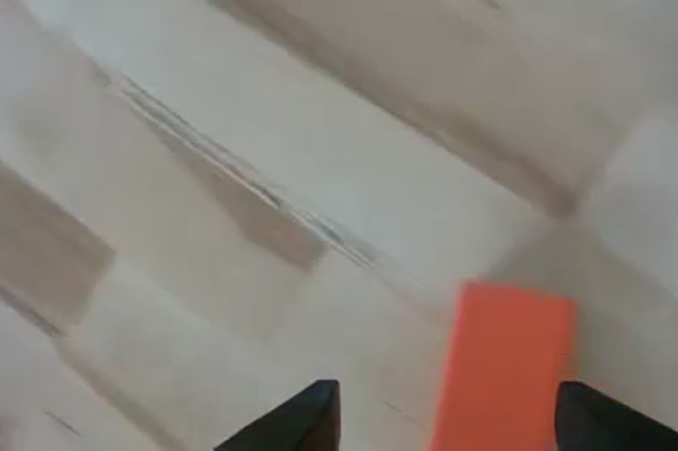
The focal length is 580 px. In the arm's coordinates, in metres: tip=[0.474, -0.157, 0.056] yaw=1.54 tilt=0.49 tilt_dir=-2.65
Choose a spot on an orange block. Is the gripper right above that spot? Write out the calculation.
Orange block: pixel (496, 409)
Where the gripper would land: (481, 397)
Gap right in the image ≈ 0.004 m
Gap up in the image ≈ -0.003 m
Image right, in the arm's axes = (cos(yaw), sin(yaw)) = (cos(1.54), sin(1.54)) = (0.031, 1.000)
Image up, in the arm's axes = (-sin(yaw), cos(yaw)) = (-1.000, 0.031)
Move = gap right × image right + gap up × image up = 0.004 × (0.031, 1.000) + (-0.003) × (-1.000, 0.031) = (0.003, 0.004) m
Goal = tip + move = (0.474, -0.157) + (0.003, 0.004) = (0.477, -0.153) m
Length of the move = √(0.003² + 0.004²) = 0.005 m
Lined up (within 0.02 m)? 0.005 < 0.02, so yes
